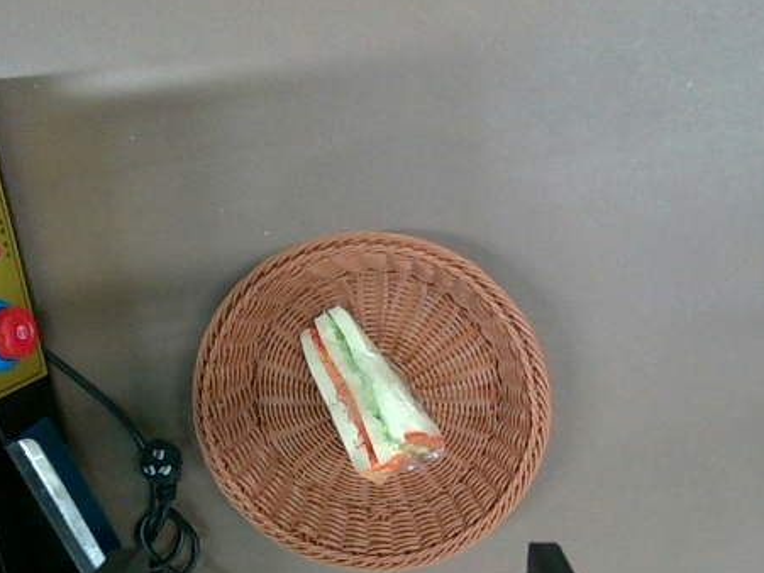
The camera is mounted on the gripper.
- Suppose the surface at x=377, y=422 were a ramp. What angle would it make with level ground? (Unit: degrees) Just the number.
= 43
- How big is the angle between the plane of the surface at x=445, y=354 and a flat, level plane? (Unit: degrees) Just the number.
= 2
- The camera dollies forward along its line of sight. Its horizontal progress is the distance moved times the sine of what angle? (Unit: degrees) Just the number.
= 11
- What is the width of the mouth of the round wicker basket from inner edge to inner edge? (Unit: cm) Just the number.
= 27
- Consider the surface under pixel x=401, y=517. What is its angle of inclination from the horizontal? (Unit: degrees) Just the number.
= 44
